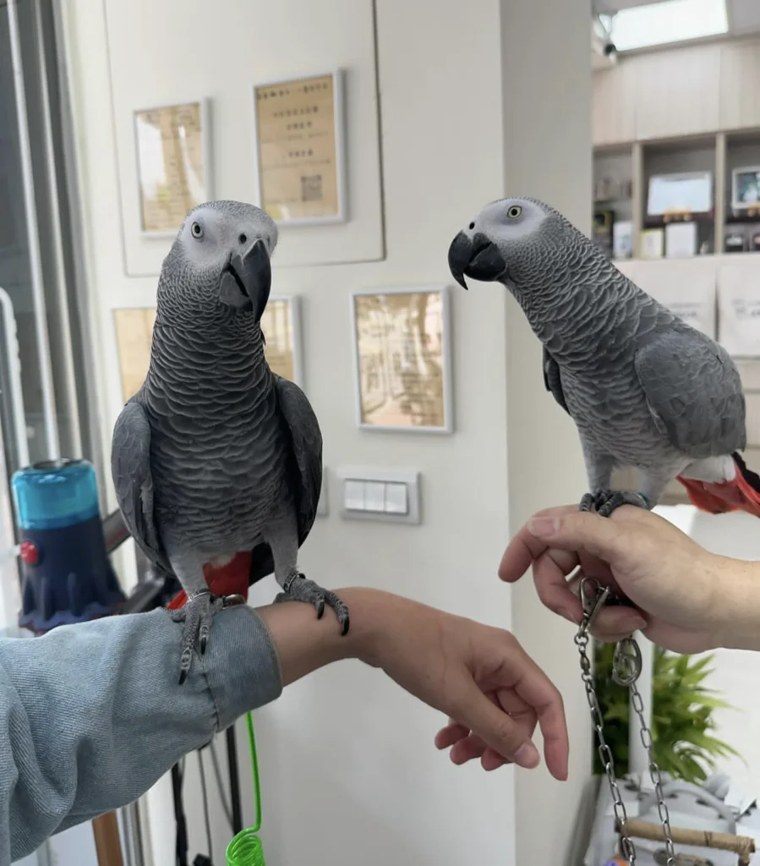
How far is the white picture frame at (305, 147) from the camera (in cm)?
109.7
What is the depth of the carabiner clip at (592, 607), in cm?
65.2
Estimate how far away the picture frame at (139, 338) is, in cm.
125.5
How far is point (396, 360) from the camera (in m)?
1.177
